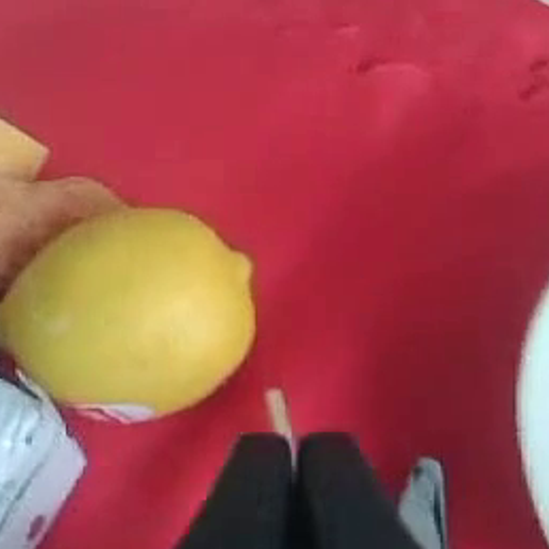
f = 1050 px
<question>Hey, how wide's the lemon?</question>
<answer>I'd say 5.5 cm.</answer>
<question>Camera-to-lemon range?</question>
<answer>Maybe 25.2 cm.</answer>
